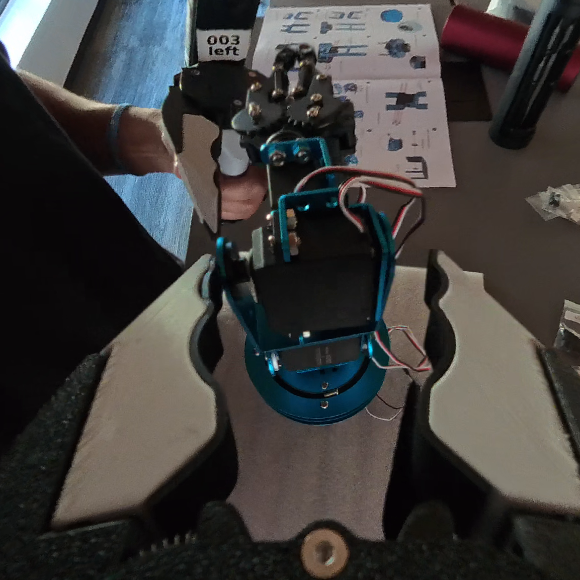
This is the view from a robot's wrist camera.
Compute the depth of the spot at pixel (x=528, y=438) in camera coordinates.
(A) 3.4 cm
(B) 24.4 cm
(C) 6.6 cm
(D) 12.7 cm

(C) 6.6 cm

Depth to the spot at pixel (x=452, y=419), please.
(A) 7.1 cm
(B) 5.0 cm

(A) 7.1 cm

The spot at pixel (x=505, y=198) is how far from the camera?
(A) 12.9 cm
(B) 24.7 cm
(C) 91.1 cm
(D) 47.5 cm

(D) 47.5 cm

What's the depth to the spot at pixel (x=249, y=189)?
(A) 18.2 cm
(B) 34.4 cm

(B) 34.4 cm

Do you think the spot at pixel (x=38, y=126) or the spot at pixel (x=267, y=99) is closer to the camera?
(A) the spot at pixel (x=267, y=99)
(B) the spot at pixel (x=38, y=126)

(A) the spot at pixel (x=267, y=99)

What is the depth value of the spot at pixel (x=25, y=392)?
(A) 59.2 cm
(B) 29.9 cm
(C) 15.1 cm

(B) 29.9 cm

